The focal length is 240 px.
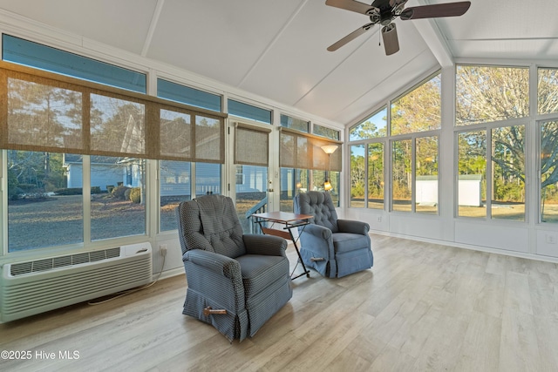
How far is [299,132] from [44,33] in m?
3.44

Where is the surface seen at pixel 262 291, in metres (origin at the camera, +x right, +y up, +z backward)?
(-0.13, -0.83, -1.89)

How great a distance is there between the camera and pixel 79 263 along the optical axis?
7.19ft

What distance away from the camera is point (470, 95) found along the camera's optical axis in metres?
4.20

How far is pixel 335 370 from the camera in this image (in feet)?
4.86

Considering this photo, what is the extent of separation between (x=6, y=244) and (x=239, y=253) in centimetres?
199

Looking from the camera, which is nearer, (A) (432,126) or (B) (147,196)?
(B) (147,196)

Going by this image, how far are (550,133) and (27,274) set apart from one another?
21.0 ft

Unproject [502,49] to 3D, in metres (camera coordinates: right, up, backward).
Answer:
(3.29, 2.01, -3.52)

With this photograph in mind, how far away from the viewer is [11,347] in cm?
169

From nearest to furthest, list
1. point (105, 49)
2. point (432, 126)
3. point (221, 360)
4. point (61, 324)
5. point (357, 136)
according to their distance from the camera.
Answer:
point (221, 360) → point (61, 324) → point (105, 49) → point (432, 126) → point (357, 136)

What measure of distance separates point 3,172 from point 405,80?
5.77 metres

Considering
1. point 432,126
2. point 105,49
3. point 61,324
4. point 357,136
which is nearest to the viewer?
point 61,324

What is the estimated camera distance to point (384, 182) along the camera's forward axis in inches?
204

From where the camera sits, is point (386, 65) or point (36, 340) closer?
point (36, 340)

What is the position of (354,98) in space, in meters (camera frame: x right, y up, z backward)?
(1.49, 1.73, -4.74)

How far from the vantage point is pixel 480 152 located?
4.11 meters

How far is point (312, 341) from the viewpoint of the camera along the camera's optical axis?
1748mm

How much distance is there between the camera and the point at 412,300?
2334 mm

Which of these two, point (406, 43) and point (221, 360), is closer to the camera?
point (221, 360)

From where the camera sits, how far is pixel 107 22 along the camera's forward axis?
2.24m

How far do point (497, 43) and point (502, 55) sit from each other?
1.74 feet

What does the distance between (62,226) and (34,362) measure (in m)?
1.21
